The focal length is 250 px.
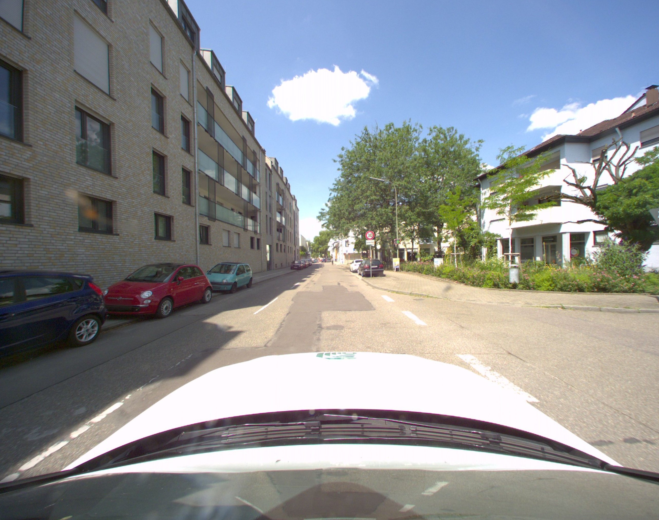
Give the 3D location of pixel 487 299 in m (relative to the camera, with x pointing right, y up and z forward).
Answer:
(5.55, -1.36, 8.62)

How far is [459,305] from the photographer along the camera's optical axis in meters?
7.68

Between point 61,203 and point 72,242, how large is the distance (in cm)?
116

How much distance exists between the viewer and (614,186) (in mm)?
11028

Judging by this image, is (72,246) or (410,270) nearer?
(72,246)

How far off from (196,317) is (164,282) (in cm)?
144

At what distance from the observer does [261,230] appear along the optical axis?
1103 inches

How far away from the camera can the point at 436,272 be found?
16.3m

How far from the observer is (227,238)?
19606 millimetres

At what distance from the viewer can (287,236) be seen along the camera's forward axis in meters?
44.2

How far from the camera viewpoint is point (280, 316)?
269 inches

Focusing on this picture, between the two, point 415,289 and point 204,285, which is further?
point 415,289

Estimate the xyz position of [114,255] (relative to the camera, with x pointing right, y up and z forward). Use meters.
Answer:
(-7.94, 0.19, 9.30)

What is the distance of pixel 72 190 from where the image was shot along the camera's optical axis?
781 cm

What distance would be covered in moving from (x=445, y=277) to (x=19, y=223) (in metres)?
17.3

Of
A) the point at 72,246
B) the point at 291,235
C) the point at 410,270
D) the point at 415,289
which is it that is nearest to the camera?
the point at 72,246

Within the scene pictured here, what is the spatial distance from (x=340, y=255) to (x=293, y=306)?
2520 inches

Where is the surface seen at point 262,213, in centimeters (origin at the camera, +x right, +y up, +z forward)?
(-771, 529, 2872)

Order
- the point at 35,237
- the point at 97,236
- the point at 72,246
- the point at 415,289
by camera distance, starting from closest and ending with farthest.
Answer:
the point at 35,237 < the point at 72,246 < the point at 97,236 < the point at 415,289

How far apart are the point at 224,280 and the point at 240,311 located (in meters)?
4.84

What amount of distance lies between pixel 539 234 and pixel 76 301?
27249 mm

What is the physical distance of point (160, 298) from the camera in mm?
6922

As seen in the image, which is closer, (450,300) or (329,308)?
(329,308)
